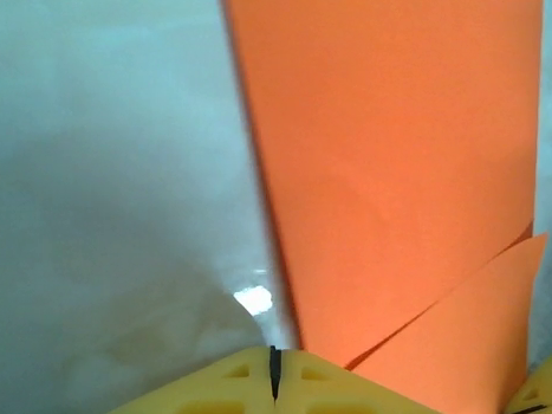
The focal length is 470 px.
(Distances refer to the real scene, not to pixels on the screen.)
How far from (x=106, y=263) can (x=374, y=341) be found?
0.072m

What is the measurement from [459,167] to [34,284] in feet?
0.341

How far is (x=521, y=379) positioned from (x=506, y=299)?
0.042 m

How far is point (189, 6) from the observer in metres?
0.072

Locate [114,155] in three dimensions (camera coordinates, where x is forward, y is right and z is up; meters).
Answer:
(0.070, -0.024, 0.008)

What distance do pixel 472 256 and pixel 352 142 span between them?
63 mm

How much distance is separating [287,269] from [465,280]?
0.069m

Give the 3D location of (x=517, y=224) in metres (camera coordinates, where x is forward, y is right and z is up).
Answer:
(0.150, 0.078, -0.006)

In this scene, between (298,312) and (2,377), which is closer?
(2,377)

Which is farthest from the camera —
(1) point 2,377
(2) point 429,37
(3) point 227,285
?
(2) point 429,37

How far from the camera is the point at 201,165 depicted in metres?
0.079

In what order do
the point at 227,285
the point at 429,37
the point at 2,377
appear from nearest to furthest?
the point at 2,377 < the point at 227,285 < the point at 429,37

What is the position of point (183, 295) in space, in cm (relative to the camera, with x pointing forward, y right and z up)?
(8.2, -1.6, -1.5)

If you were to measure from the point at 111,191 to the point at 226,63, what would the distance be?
0.028 meters

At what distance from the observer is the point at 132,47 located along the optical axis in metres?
0.068

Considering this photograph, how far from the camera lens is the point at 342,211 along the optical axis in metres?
0.101

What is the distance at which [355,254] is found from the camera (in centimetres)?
10.6

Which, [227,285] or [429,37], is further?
[429,37]

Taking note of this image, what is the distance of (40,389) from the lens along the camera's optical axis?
0.070 m

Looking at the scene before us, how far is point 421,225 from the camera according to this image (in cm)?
11.9

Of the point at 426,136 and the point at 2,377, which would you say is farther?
the point at 426,136

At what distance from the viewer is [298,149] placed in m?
0.091

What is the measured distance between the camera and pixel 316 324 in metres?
0.103
